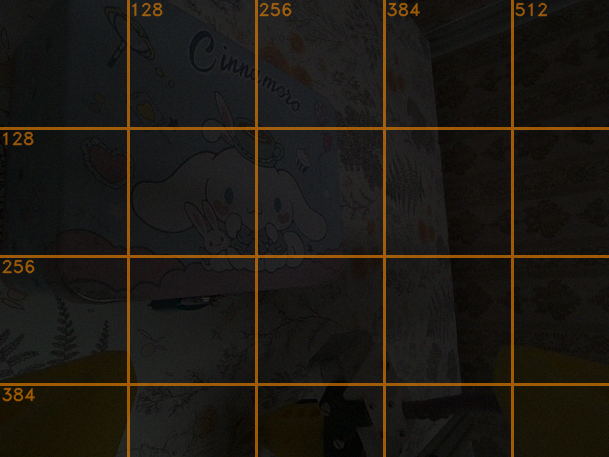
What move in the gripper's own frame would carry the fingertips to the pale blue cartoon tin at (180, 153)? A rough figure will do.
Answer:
0.06 m left, 0.03 m up, 0.09 m forward.
